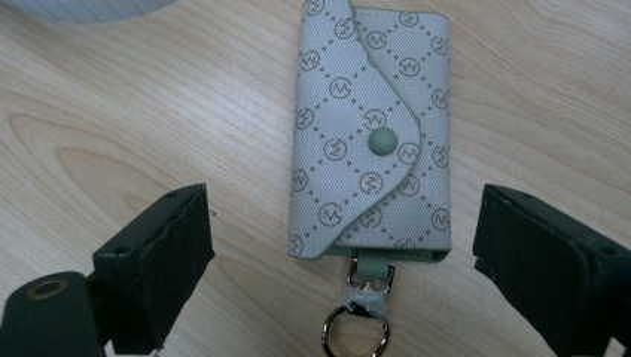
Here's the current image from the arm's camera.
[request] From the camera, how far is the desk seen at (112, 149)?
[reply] 14.6cm.
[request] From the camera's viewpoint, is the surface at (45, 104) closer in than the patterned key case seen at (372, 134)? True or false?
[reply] False.
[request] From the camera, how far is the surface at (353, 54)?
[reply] 12.5cm.
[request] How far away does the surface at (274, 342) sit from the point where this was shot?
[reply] 13.4cm.
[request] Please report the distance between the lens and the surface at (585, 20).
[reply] 15.5cm.
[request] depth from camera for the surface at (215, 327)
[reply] 13.4cm.
